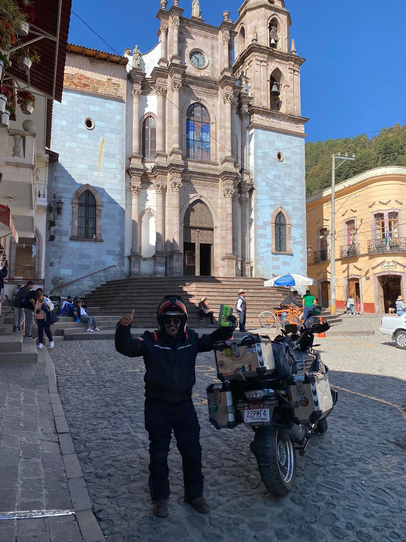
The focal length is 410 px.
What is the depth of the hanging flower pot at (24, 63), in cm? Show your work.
Opposite edges: (24, 55), (24, 71)
True size ≈ 24.9 cm
Size in pixels = 71 - 55 = 16 px
Depth = focal length · true size / size in pixels = 410 · 24.9 / 16 = 638.1 cm
